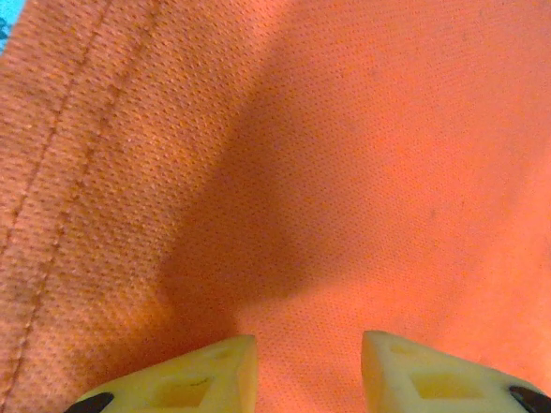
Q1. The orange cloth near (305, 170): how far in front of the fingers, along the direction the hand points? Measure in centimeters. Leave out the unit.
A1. 2.8

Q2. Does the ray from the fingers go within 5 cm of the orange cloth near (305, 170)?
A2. yes

